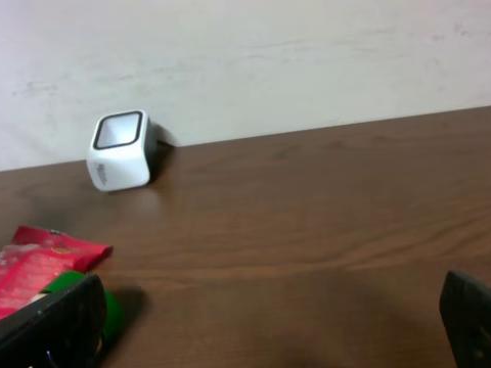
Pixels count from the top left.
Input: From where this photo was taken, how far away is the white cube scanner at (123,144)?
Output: About 49.3cm
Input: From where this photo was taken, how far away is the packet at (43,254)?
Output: About 34.1cm
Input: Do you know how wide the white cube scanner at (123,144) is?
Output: About 9.9cm
